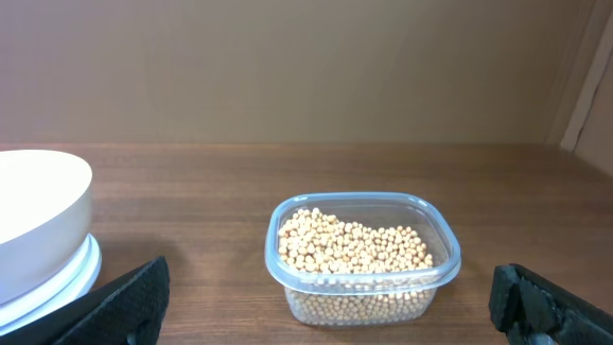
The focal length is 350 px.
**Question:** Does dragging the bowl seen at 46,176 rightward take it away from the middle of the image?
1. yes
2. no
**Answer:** 2. no

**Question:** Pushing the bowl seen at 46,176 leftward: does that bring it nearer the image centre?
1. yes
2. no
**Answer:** 2. no

